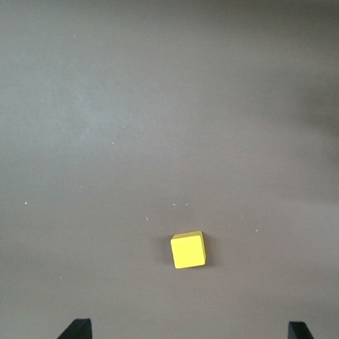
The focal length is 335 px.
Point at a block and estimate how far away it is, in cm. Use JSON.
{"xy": [190, 250], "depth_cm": 54.3}
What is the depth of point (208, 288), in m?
0.598
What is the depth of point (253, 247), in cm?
58.8
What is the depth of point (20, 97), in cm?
57.3
